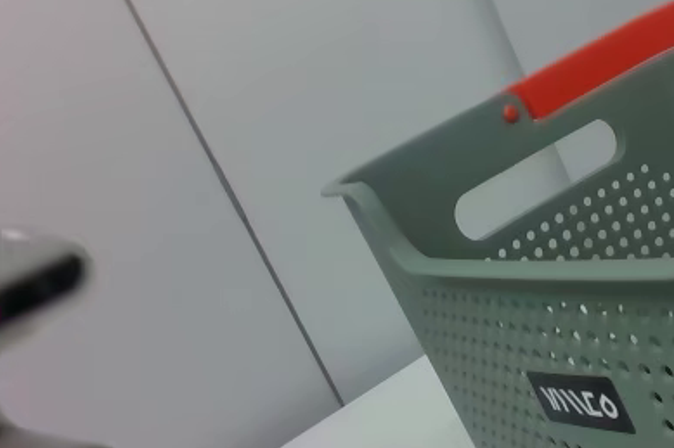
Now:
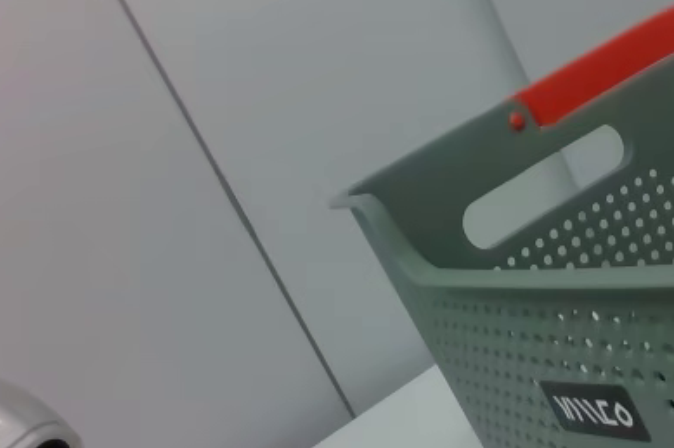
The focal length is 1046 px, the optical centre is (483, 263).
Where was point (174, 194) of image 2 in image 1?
[166, 178]
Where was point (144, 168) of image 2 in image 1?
[137, 152]
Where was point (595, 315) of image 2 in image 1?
[583, 308]
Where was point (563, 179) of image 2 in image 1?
[556, 172]
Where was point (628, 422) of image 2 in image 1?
[612, 414]
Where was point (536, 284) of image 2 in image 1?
[525, 275]
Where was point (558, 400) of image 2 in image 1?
[545, 391]
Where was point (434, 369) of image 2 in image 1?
[422, 358]
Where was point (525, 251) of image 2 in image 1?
[516, 243]
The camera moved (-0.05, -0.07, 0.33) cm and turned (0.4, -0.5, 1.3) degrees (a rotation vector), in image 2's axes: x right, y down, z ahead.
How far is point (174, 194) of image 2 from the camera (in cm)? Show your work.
Same point in image 1: (166, 178)
Lens distortion: small
With the camera's turn undone = (166, 178) rotated by (-0.4, 0.5, -1.3) degrees = (174, 193)
Shift in y = 193 − 194 = -1 px, too small to triangulate
Depth ≈ 80.2 cm
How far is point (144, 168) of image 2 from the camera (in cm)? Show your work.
Same point in image 1: (137, 152)
Lens distortion: small
With the camera's turn undone = (137, 152) rotated by (-0.4, 0.5, -1.3) degrees = (145, 167)
Shift in x = 145 − 144 = 1 px, too small to triangulate
Depth ≈ 79.2 cm
